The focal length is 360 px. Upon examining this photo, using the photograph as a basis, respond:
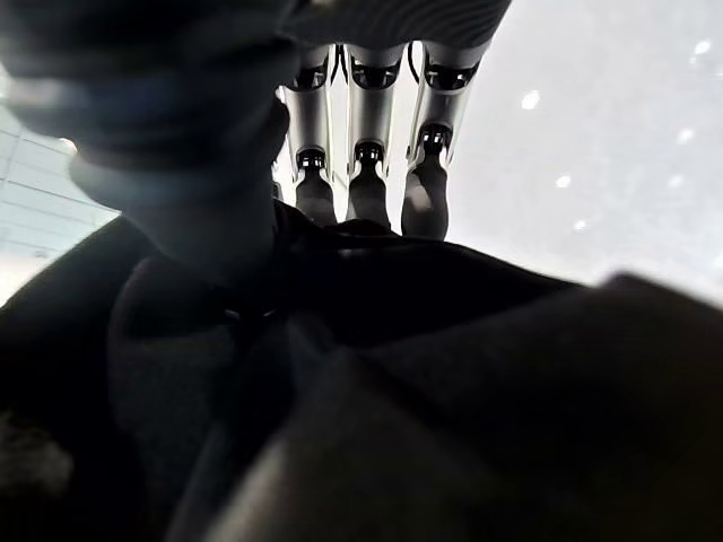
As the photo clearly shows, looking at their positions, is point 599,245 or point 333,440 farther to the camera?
point 599,245

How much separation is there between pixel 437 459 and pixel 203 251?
5.4cm

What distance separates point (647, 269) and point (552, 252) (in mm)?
107

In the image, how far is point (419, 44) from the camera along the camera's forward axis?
10.6cm

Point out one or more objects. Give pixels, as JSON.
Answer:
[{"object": "black cloth", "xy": [373, 374]}]

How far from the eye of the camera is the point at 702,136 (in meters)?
0.422

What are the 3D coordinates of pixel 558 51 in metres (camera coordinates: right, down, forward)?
(0.311, -0.342, 0.512)

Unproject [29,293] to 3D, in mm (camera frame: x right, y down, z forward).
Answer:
(-56, 1, 64)

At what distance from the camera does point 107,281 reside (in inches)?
2.58

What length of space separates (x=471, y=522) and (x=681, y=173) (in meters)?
0.582

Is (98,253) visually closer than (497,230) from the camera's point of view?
Yes

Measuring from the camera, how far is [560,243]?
49.6 cm

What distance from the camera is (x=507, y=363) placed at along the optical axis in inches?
2.20

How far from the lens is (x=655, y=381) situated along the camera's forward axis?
4.5 centimetres

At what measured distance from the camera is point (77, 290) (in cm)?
6.3

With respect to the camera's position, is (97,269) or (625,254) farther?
(625,254)

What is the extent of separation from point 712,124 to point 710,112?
0.052 feet

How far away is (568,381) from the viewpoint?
54mm
